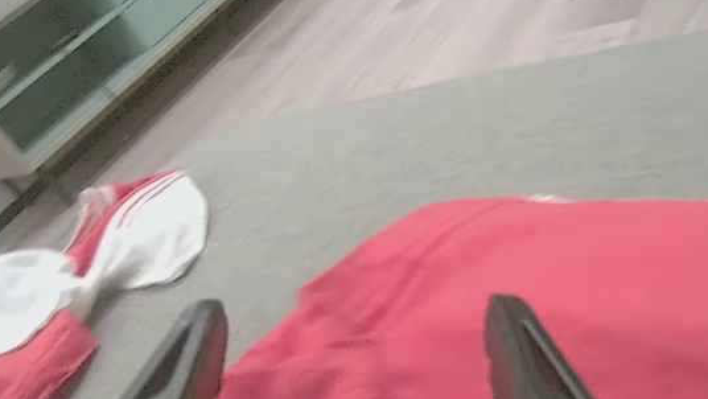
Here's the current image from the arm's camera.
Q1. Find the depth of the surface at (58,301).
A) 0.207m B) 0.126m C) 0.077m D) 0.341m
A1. D

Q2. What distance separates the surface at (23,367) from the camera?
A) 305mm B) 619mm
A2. A

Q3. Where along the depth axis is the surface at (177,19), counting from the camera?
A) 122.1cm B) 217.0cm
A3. B

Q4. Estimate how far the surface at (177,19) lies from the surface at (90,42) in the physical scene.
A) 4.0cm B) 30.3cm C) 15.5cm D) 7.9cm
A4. B

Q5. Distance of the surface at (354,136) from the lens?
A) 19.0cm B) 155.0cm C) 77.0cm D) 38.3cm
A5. D

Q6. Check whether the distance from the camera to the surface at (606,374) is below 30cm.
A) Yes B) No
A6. A

